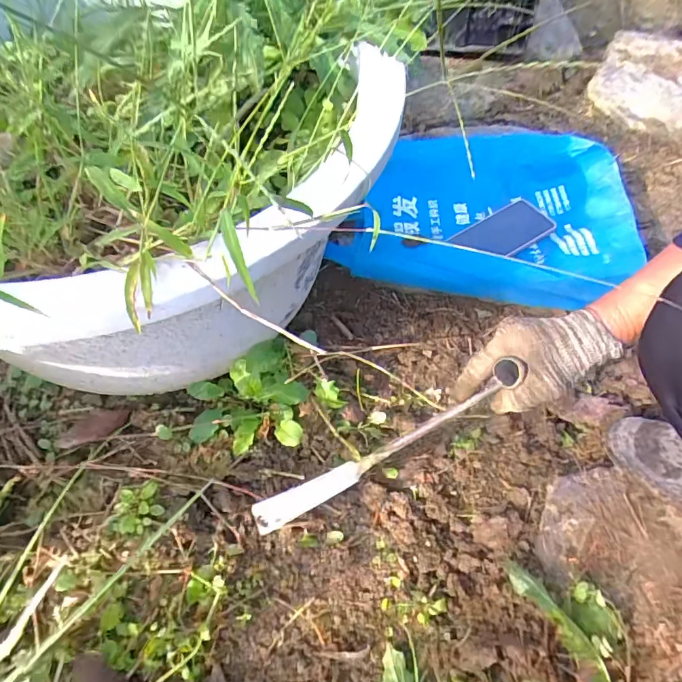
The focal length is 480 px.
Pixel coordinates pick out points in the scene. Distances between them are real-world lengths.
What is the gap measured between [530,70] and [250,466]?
36.08 inches

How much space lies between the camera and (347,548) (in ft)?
1.695

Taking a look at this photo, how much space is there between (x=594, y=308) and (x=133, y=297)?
366 millimetres

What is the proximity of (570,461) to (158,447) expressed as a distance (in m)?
0.506

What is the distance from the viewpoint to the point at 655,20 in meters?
1.121

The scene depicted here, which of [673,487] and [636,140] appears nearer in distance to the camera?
[673,487]

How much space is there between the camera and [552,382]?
0.399 m

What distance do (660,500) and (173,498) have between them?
530mm

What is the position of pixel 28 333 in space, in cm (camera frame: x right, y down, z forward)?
(-19.8, -0.5, 30.3)

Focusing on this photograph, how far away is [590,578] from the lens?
0.510 metres

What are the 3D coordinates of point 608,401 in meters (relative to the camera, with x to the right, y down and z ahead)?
(0.348, 0.078, 0.629)

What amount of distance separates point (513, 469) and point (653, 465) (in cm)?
14.7

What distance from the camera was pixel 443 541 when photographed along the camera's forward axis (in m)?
0.538

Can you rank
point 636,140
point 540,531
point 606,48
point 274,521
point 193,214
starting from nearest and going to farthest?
point 193,214, point 274,521, point 540,531, point 636,140, point 606,48

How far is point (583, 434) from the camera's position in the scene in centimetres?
63.3

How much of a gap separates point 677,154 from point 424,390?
2.159 ft

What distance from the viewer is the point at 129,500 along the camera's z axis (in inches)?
19.03

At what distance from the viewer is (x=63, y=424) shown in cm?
57.3

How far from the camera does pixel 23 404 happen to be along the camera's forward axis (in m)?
0.580

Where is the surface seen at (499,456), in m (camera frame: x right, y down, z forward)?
(0.198, 0.145, 0.604)

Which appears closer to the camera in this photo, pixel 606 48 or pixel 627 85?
pixel 627 85

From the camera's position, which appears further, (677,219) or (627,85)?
(627,85)

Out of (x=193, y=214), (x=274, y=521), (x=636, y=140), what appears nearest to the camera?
(x=193, y=214)
